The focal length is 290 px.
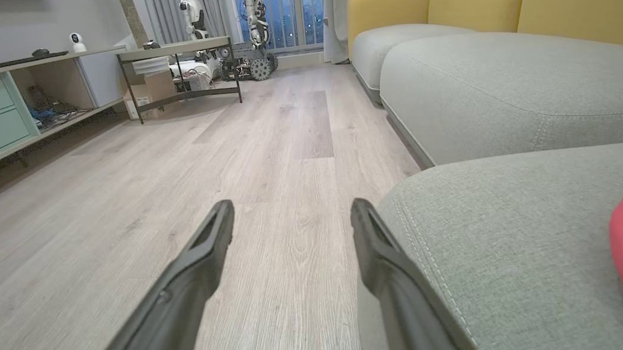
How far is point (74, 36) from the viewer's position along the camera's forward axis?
1.840 m

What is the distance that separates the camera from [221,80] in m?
3.078

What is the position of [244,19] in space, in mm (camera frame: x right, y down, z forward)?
(-750, -1754, 3216)

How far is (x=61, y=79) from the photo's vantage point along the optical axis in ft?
5.421

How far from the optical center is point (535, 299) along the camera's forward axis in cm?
17.6

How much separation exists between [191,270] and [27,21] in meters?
2.463

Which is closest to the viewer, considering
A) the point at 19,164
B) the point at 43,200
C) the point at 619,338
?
the point at 619,338

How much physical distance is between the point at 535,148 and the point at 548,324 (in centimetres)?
40.2

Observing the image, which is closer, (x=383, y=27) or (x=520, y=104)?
(x=520, y=104)

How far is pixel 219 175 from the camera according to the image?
3.732 feet

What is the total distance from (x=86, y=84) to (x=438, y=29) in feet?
6.716

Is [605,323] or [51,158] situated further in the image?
[51,158]

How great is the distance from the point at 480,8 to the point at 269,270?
5.514ft

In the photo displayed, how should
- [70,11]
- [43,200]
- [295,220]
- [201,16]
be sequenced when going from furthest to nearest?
[201,16] → [70,11] → [43,200] → [295,220]

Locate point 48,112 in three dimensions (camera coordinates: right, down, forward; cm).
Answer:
(-148.2, -35.0, 152.5)

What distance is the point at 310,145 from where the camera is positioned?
4.263 ft

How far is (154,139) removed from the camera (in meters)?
1.629

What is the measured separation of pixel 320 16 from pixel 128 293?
3.440 metres

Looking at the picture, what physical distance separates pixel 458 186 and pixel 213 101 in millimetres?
2261

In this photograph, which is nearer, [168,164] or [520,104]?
[520,104]

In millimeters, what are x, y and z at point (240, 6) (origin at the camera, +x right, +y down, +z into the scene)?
(-797, -1904, 3202)

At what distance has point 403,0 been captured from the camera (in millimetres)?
2278

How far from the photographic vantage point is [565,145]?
452mm
